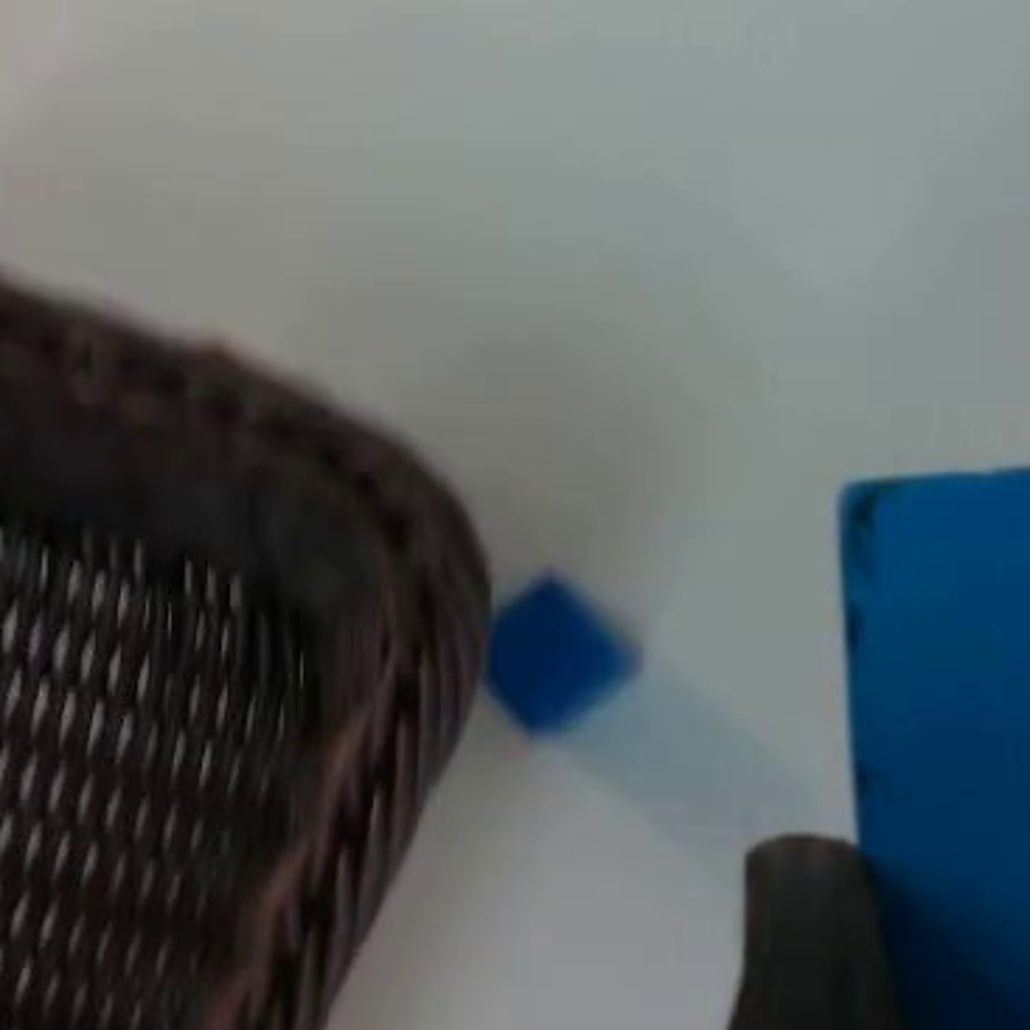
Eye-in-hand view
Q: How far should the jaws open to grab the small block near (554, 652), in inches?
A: approx. 1.3 in
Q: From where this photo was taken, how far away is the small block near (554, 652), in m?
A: approx. 0.408 m
